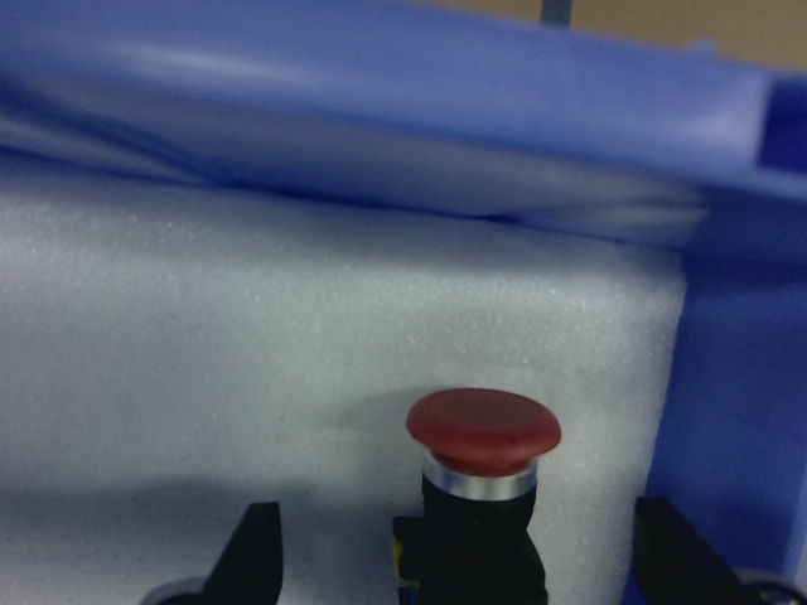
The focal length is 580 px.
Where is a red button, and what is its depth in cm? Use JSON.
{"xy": [481, 431], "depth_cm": 14.0}
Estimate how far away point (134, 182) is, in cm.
15.3
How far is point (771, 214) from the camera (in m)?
0.077
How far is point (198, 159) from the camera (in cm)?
10.6
